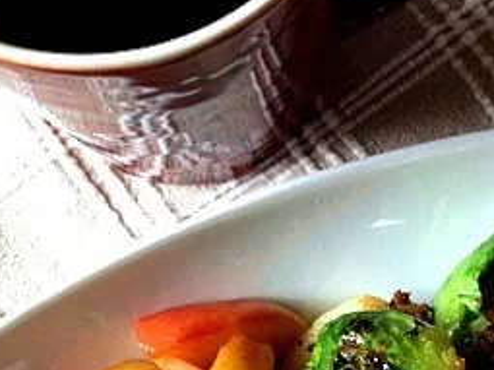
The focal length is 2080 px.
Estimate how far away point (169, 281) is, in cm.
50.2
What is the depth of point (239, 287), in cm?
50.4
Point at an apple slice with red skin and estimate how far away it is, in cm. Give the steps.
Position in the image: (217, 328)
Edges: (134, 336), (303, 320)
Apparent size = √((303 − 134)² + (336 − 320)²) = 170 px
Physical size ≈ 4.0 cm
Depth = focal length × physical size / apparent size = 2080 × 4.0 / 170 = 48.9 cm
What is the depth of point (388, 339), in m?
0.47
